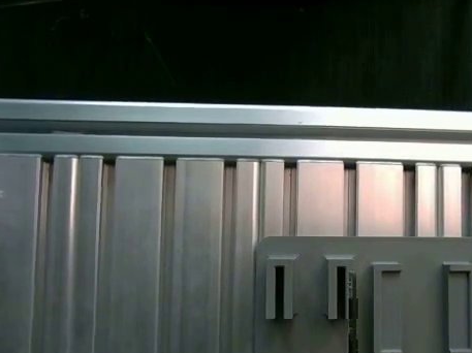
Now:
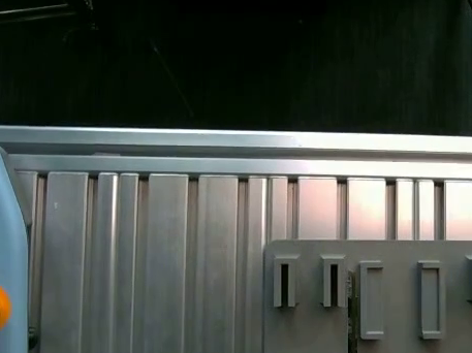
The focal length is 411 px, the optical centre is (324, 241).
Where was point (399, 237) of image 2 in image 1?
[419, 234]
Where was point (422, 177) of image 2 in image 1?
[448, 160]
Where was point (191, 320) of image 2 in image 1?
[166, 334]
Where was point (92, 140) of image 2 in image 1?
[46, 115]
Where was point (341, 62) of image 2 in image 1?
[344, 53]
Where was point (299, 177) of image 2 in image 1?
[298, 160]
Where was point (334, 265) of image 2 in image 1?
[341, 268]
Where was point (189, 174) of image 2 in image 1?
[165, 157]
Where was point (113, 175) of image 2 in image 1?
[71, 158]
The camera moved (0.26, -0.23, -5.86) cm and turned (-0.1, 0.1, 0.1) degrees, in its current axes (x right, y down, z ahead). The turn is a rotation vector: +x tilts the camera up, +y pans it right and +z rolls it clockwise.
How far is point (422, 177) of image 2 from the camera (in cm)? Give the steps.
Match in image 1: (448, 160)
Lens distortion: small
Without the rotation = (448, 160) rotated by (0.1, -0.1, -0.1) degrees = (447, 159)
Disparity in x = 447 - 422 = 25 px
Pixels from centre = 447 - 324 = 123 px
Depth = (focal length · move right - pixels from centre · move ahead) / disparity = (411 · 0.26 - 123 · (-5.86)) / 25 = (106.86 - (-720.78)) / 25 = 827.64 / 25 = 33.1 cm
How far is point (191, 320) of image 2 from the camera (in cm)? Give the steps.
Match in image 1: (166, 334)
Lens distortion: small
Without the rotation = (166, 334) rotated by (0.1, -0.1, -0.1) degrees = (165, 334)
Disparity in x = 165 - 191 = -26 px
Pixels from centre = 165 - 324 = -159 px
Depth = (focal length · move right - pixels from centre · move ahead) / disparity = (411 · 0.26 - (-159) · (-5.86)) / (-26) = (106.86 - 931.74) / (-26) = -824.88 / (-26) = 31.7 cm
